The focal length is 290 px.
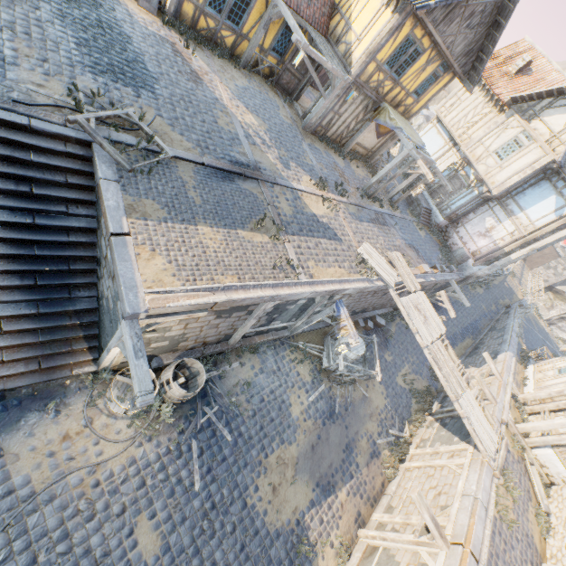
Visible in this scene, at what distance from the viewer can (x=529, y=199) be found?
56.9 ft

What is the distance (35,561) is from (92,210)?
6869mm

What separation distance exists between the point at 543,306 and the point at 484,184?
3746 cm

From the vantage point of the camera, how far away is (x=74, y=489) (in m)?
5.98

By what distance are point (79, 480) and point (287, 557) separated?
581 centimetres

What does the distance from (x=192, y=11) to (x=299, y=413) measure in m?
15.6

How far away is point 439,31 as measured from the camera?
38.9 ft

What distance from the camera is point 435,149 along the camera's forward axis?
22.0 metres

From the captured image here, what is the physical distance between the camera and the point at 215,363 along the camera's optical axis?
30.3ft

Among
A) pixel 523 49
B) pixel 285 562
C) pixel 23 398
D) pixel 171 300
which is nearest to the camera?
pixel 171 300

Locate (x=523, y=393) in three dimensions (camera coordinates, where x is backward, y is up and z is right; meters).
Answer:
(-15.90, -6.12, 13.23)

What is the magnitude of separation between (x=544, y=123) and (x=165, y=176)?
2058 centimetres

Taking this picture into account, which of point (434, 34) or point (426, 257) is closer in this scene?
point (434, 34)

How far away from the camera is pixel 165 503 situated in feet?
22.2

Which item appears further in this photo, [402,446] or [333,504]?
[402,446]

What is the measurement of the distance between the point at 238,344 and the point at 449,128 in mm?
21664

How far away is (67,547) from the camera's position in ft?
18.2

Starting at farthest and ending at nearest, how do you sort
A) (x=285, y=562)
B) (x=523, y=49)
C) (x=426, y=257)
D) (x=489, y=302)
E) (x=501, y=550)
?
(x=489, y=302) > (x=523, y=49) > (x=426, y=257) > (x=501, y=550) > (x=285, y=562)

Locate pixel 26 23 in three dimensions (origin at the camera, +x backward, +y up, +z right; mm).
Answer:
(-6831, 6093, -6016)

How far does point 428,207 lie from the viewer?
19758 millimetres

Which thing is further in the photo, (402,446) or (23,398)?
(402,446)

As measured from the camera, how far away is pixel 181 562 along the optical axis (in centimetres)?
645

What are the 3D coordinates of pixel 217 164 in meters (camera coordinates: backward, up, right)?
(-8.67, 3.54, -1.96)
